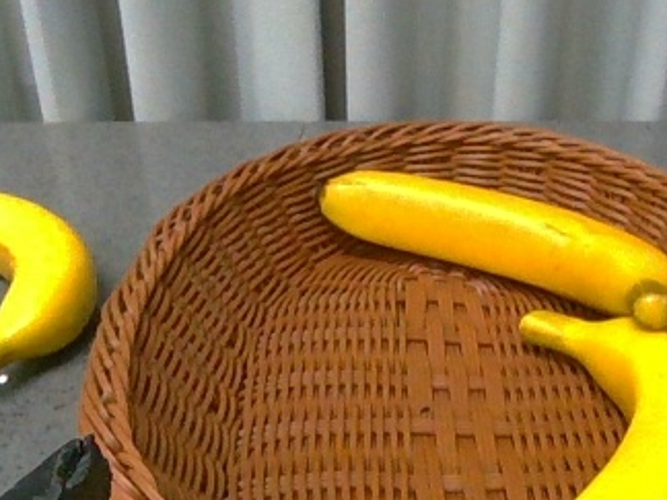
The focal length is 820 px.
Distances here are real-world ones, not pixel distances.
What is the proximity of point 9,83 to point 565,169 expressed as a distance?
488 millimetres

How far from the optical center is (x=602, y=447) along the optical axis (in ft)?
1.010

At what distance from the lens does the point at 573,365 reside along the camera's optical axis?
1.160 feet

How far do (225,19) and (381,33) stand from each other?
12.9 cm

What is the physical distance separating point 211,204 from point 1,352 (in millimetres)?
113

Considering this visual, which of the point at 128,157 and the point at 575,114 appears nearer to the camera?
the point at 128,157

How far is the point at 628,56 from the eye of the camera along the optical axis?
2.162ft

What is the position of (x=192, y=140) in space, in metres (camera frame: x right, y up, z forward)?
(-0.109, 0.084, 0.638)

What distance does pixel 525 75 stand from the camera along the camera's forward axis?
0.660 meters

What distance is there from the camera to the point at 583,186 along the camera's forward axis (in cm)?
42.1

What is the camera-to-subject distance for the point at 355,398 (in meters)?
0.338

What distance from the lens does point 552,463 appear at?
0.988 ft

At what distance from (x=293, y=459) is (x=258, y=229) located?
0.138m

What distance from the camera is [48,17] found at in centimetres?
64.1

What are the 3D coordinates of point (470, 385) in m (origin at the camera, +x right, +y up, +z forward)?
(0.058, -0.057, 0.343)

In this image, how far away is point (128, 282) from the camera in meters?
0.323

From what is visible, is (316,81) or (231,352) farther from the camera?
(316,81)

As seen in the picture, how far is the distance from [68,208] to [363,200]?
0.216 m

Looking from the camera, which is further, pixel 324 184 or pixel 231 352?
pixel 324 184

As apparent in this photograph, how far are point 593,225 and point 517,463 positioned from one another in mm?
132

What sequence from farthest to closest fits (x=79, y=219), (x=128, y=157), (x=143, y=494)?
(x=128, y=157)
(x=79, y=219)
(x=143, y=494)

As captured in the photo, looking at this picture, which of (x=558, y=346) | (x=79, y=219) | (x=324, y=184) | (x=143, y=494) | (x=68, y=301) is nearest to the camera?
(x=143, y=494)

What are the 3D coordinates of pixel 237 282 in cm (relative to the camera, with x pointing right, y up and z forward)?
(-4.5, -1.6, 38.8)
